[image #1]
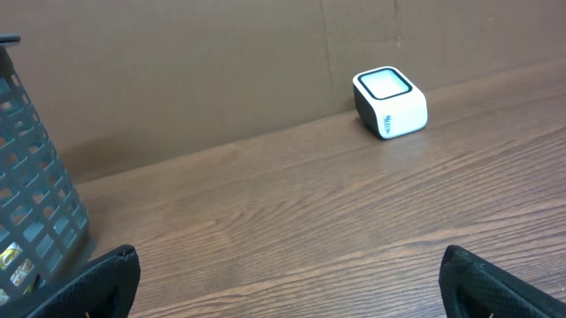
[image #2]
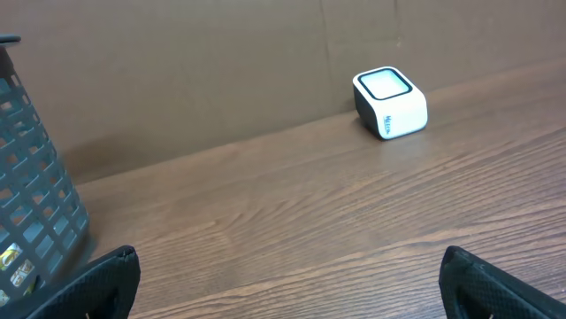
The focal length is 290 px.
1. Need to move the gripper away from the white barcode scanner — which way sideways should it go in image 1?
left
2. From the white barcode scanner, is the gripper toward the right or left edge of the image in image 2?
left
